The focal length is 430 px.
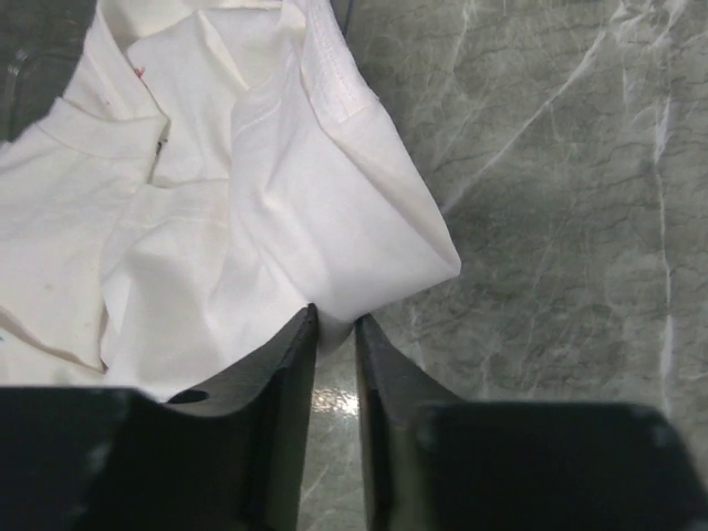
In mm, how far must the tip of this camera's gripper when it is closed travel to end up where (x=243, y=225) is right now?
53

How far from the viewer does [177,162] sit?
0.817 feet

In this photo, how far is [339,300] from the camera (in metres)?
0.14

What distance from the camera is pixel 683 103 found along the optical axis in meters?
0.21

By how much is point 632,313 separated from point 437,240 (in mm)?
157

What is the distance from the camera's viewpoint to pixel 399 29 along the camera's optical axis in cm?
23.6

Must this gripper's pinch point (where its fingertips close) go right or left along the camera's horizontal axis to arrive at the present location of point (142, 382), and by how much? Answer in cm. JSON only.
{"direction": "left", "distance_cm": 8.3}

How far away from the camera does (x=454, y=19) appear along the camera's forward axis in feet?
0.76

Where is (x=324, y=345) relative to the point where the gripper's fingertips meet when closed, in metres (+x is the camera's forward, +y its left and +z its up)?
(0.003, 0.004, -0.010)

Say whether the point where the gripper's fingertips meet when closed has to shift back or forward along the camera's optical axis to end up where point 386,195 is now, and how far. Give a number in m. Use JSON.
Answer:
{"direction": "back", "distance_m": 0.021}

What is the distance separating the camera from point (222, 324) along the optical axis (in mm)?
190

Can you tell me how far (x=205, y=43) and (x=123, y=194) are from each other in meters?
0.09

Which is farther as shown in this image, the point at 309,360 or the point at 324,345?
the point at 324,345

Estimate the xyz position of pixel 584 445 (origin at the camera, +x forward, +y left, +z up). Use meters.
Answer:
(0.031, -0.017, -0.013)

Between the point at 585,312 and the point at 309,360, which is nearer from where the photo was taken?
the point at 309,360

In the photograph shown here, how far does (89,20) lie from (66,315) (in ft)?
0.61

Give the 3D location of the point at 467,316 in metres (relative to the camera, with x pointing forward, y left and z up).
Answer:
(0.239, -0.063, -0.027)

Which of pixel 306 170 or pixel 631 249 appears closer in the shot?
pixel 306 170

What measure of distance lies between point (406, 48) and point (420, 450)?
0.25m

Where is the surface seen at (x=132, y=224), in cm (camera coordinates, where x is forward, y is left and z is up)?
(22.9, 11.7, 2.4)

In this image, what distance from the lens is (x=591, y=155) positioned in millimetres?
222

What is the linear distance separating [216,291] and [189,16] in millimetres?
151

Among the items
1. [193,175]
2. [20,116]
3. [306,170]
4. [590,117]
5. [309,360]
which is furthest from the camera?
[20,116]

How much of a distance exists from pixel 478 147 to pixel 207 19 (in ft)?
0.52

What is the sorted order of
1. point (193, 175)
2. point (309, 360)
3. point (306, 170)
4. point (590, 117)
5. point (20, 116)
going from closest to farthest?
point (309, 360) < point (306, 170) < point (590, 117) < point (193, 175) < point (20, 116)

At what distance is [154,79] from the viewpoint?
244 millimetres

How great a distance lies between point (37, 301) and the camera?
0.24 metres
